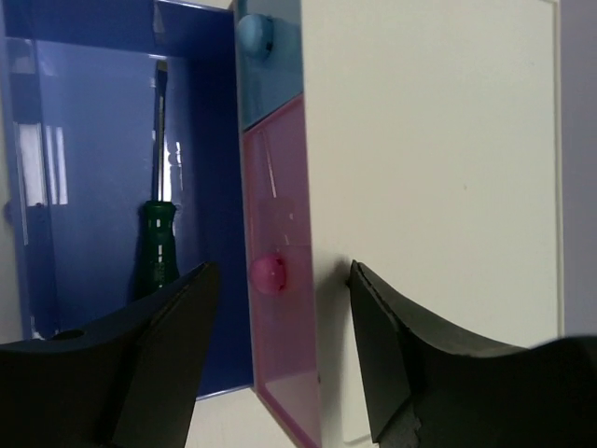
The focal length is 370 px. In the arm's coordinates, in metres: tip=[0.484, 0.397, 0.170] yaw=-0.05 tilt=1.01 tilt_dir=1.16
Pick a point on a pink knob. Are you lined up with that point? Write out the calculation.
Pink knob: at (268, 271)
Going straight down, the gripper lands at: (264, 266)
Offset right in the picture ≈ 0.001 m
Offset up in the picture ≈ -0.002 m
Picture right, in the arm's axes = (cos(yaw), sin(yaw)) = (cos(-0.05), sin(-0.05)) = (0.999, -0.050)
Picture up, in the arm's axes = (-sin(yaw), cos(yaw)) = (0.050, 0.999)
Move = offset right × picture right + offset up × picture up = 0.001 × (0.999, -0.050) + (-0.002) × (0.050, 0.999) = (0.001, -0.002) m
Goal = tip + move = (0.484, 0.397) + (0.001, -0.002) = (0.485, 0.395) m
Length of the move = √(0.001² + (-0.002)²) = 0.002 m
Lined up (within 0.02 m)? 0.002 < 0.02, so yes
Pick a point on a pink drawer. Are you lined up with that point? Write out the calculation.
Pink drawer: at (276, 187)
Going straight down, the gripper lands at: (264, 266)
Offset right in the picture ≈ 0.003 m
Offset up in the picture ≈ 0.036 m
Picture right, in the arm's axes = (cos(yaw), sin(yaw)) = (cos(-0.05), sin(-0.05)) = (0.999, -0.050)
Picture up, in the arm's axes = (-sin(yaw), cos(yaw)) = (0.050, 0.999)
Move = offset right × picture right + offset up × picture up = 0.003 × (0.999, -0.050) + 0.036 × (0.050, 0.999) = (0.005, 0.036) m
Goal = tip + move = (0.484, 0.397) + (0.005, 0.036) = (0.489, 0.433) m
Length of the move = √(0.005² + 0.036²) = 0.036 m
Lined up (within 0.02 m)? 0.036 ≥ 0.02, so no
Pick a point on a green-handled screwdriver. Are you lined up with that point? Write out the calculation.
Green-handled screwdriver: at (156, 268)
Going straight down, the gripper lands at: (264, 266)
Offset right in the picture ≈ -0.033 m
Offset up in the picture ≈ -0.008 m
Picture right, in the arm's axes = (cos(yaw), sin(yaw)) = (cos(-0.05), sin(-0.05)) = (0.999, -0.050)
Picture up, in the arm's axes = (-sin(yaw), cos(yaw)) = (0.050, 0.999)
Move = offset right × picture right + offset up × picture up = -0.033 × (0.999, -0.050) + (-0.008) × (0.050, 0.999) = (-0.033, -0.006) m
Goal = tip + move = (0.484, 0.397) + (-0.033, -0.006) = (0.451, 0.391) m
Length of the move = √((-0.033)² + (-0.006)²) = 0.034 m
Lined up (within 0.02 m)? 0.034 ≥ 0.02, so no
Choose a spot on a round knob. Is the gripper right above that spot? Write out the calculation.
Round knob: at (256, 27)
Going straight down, the gripper lands at: (264, 266)
Offset right in the picture ≈ -0.009 m
Offset up in the picture ≈ 0.104 m
Picture right, in the arm's axes = (cos(yaw), sin(yaw)) = (cos(-0.05), sin(-0.05)) = (0.999, -0.050)
Picture up, in the arm's axes = (-sin(yaw), cos(yaw)) = (0.050, 0.999)
Move = offset right × picture right + offset up × picture up = -0.009 × (0.999, -0.050) + 0.104 × (0.050, 0.999) = (-0.004, 0.104) m
Goal = tip + move = (0.484, 0.397) + (-0.004, 0.104) = (0.480, 0.501) m
Length of the move = √((-0.004)² + 0.104²) = 0.104 m
Lined up (within 0.02 m)? 0.104 ≥ 0.02, so no
